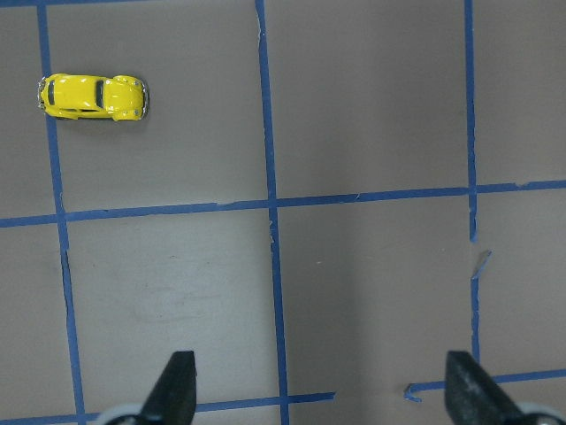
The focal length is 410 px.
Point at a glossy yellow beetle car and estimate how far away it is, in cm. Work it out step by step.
Pixel: (67, 96)
Edges: (92, 118), (93, 76)
Size in the image = sqrt((93 - 92)^2 + (118 - 76)^2) = 42 px
Real size ≈ 4.3 cm
Depth = focal length * real size / size in the image = 410 * 4.3 / 42 = 42.0 cm
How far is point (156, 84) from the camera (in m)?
0.466
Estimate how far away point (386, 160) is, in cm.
48.6
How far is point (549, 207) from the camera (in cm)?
50.1
